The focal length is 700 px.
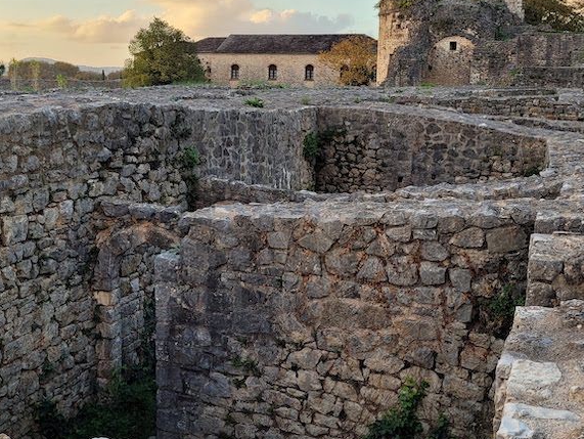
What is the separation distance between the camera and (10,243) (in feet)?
17.7

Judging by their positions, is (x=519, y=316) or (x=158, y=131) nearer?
(x=519, y=316)

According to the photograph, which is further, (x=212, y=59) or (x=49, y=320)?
(x=212, y=59)

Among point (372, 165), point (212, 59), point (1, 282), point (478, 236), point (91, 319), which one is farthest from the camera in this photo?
point (212, 59)

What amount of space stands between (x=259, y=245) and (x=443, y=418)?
5.19ft

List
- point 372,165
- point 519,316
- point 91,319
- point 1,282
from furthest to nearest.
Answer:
point 372,165 → point 91,319 → point 1,282 → point 519,316

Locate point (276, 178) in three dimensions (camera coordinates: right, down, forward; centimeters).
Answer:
(-23, -60, 1016)

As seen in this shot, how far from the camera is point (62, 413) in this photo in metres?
6.01

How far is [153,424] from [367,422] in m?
2.10

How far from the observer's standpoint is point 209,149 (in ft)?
26.5

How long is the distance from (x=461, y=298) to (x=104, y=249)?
340 centimetres

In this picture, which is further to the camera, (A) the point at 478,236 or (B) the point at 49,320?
(B) the point at 49,320

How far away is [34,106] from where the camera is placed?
6.05 metres

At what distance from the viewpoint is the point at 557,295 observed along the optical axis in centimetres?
370

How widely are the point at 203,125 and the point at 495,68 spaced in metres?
24.6

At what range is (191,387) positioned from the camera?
5004 millimetres

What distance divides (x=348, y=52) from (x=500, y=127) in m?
43.2

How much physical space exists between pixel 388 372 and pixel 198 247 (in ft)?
4.95

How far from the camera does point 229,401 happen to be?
16.2 feet

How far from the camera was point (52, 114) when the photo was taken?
574 cm

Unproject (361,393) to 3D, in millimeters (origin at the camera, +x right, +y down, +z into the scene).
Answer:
(448, 1126, 4599)

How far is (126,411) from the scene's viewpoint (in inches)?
242

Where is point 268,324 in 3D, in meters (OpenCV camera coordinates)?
(-0.16, 0.71, 4.72)
